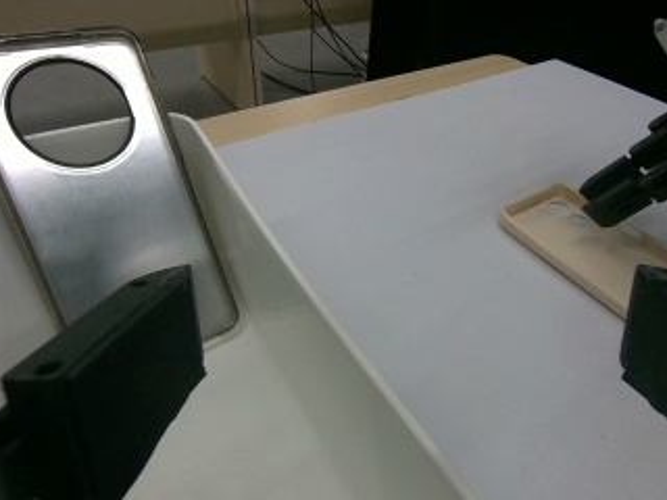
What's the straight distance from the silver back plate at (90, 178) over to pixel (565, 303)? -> around 28.2 centimetres
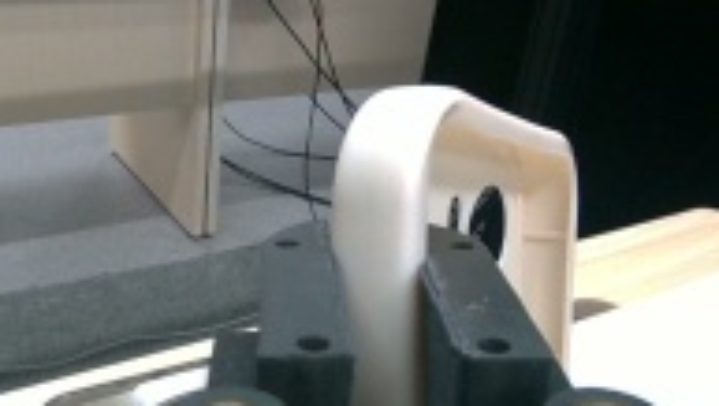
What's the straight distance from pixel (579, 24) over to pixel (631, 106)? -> around 16.9 centimetres
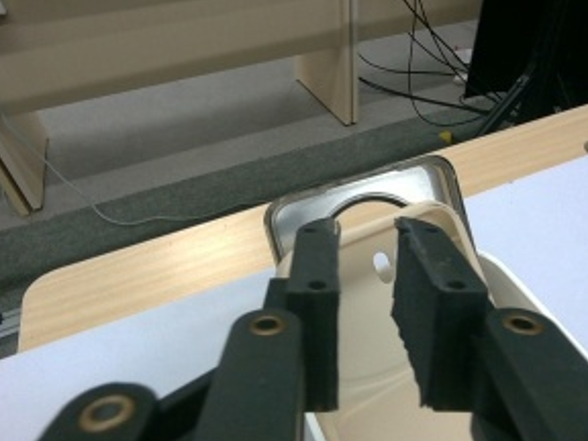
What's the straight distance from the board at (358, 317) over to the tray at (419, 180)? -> around 5.9 centimetres
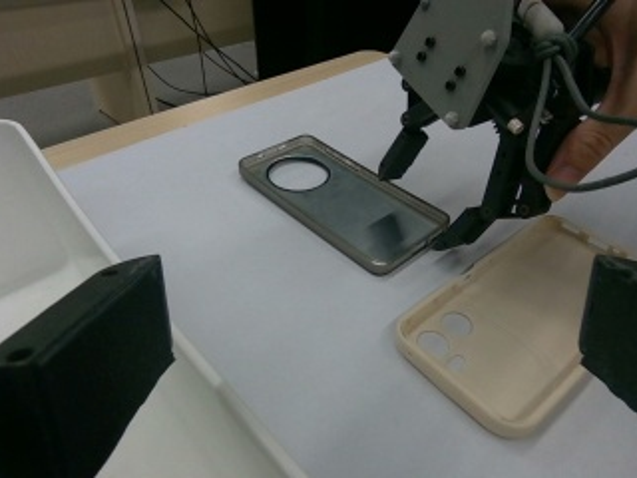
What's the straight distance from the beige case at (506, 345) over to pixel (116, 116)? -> around 206.3 centimetres
